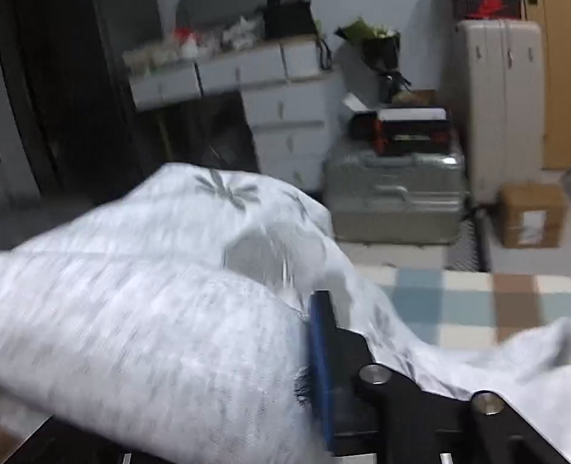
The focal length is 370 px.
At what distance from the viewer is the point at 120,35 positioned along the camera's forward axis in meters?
1.576

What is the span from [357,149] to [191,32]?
97.5 cm

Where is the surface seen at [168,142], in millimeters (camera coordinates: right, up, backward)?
(-617, 463, -1852)

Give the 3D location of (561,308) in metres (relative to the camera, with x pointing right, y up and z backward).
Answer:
(0.292, -0.089, -0.309)

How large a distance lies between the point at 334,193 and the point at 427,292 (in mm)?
843

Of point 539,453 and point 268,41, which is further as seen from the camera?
point 268,41

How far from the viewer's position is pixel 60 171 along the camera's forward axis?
6.862 feet

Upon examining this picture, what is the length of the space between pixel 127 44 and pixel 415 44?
56.48 inches

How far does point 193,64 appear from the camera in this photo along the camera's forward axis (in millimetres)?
1392

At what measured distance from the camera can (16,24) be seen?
5.265 feet

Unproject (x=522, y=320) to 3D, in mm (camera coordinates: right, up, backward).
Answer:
(241, -95, -317)

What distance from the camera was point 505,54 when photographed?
938mm

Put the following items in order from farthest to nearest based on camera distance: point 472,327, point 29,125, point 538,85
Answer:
point 29,125 > point 538,85 > point 472,327

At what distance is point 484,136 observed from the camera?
1.102m

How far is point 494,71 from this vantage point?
38.61 inches

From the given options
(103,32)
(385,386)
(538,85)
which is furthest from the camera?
(103,32)

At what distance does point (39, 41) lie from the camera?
1591mm

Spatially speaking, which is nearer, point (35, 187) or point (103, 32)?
point (103, 32)

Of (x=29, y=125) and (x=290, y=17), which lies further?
(x=29, y=125)

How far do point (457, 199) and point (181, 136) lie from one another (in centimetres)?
144.4

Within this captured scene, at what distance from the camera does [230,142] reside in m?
1.648

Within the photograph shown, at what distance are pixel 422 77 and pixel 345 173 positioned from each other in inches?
30.29

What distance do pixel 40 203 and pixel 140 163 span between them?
1.038m
